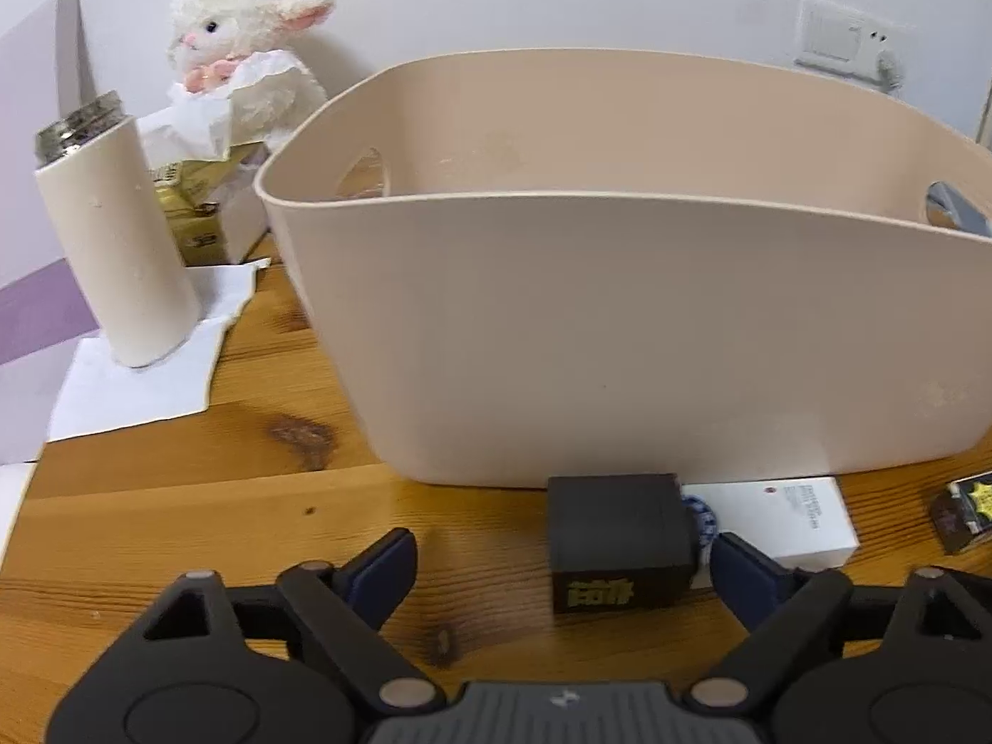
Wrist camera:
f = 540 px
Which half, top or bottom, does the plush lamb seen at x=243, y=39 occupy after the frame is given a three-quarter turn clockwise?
Bottom
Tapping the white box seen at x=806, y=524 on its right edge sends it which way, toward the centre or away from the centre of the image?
Toward the centre
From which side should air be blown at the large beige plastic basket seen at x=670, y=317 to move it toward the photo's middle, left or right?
Right
